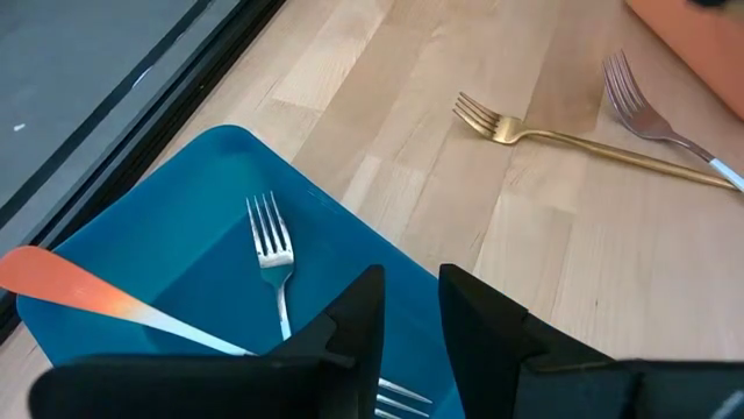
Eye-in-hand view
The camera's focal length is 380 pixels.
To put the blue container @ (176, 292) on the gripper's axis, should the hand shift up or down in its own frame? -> For pointing at the blue container @ (176, 292), the required vertical shift in the end effector's frame is down.
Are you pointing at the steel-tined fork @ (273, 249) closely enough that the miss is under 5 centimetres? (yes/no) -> no
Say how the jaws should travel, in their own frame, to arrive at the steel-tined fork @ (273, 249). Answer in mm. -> Using the gripper's own axes, the move from the fingertips to the steel-tined fork @ (273, 249) is 73 millimetres left, 45 millimetres down and 114 millimetres forward.
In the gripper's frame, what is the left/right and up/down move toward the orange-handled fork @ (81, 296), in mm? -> Move the gripper 143 millimetres left and 38 millimetres down.
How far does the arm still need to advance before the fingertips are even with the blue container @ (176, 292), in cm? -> 10.1 centimetres.
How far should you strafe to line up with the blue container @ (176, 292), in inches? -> About 5.2 inches left, I think.
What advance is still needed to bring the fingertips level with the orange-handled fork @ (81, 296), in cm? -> Roughly 4.9 centimetres ahead of the tips.
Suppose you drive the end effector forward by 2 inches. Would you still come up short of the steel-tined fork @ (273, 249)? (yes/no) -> yes
